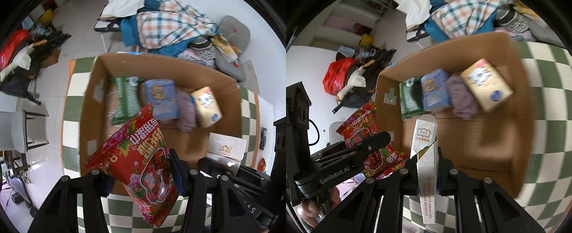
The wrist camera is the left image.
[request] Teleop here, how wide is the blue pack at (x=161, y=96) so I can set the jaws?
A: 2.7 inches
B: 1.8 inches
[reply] A
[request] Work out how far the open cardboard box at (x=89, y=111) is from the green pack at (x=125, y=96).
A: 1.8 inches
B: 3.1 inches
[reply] B
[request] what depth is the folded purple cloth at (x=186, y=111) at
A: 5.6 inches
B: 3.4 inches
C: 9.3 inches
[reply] C
